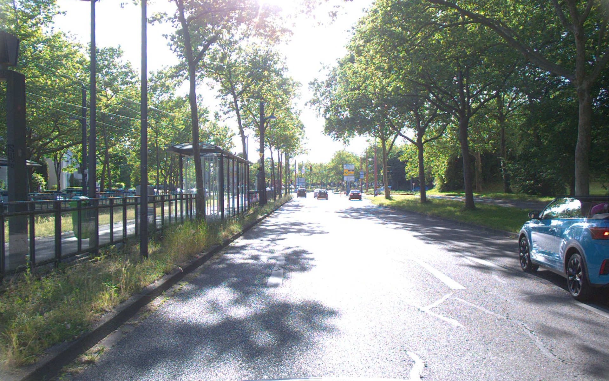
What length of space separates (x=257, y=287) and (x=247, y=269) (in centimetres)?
181

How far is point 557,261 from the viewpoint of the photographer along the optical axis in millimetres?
8418

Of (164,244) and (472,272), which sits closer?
(472,272)

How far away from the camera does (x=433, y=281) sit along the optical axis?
28.2 ft

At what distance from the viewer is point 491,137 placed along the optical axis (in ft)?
193

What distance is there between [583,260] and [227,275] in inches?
221

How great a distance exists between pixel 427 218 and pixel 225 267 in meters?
18.6

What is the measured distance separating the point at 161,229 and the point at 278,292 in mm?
6131

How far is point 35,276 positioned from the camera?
621 centimetres

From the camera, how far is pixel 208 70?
94.5ft

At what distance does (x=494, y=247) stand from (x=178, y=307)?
32.2 feet

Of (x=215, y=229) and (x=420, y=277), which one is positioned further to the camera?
(x=215, y=229)

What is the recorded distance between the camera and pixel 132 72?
39464 mm

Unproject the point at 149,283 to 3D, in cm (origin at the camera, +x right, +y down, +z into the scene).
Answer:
(-226, 129, 724)

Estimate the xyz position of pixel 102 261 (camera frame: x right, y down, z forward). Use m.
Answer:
(-3.42, 1.17, 8.48)

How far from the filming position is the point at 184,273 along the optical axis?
28.2 feet

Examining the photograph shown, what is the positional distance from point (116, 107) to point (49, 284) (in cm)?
3541

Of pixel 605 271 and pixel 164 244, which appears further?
pixel 164 244

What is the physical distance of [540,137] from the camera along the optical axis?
138 ft

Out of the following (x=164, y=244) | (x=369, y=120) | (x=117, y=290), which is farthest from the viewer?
(x=369, y=120)

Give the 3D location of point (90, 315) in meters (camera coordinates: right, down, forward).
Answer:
(-2.27, 1.26, 5.30)

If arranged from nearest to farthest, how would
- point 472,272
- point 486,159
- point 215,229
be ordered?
1. point 472,272
2. point 215,229
3. point 486,159

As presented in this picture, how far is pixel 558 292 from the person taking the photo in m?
7.84
